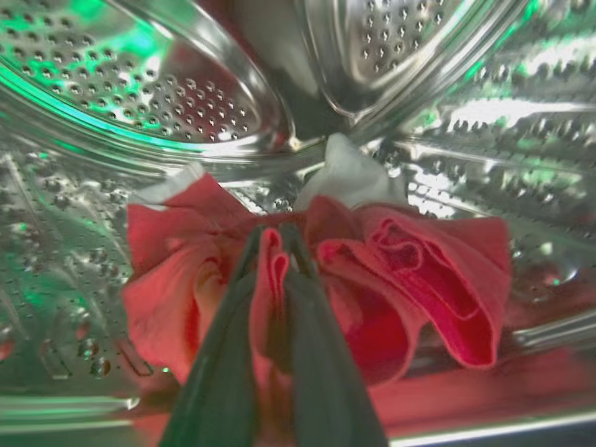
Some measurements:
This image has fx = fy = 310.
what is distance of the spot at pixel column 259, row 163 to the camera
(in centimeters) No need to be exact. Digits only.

38

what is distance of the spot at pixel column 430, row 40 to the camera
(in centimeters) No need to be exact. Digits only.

30

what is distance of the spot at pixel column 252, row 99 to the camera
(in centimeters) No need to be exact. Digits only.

33

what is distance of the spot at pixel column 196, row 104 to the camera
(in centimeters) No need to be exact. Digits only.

33

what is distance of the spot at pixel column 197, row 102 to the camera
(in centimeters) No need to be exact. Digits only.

33

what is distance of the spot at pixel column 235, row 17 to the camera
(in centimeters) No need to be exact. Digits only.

26

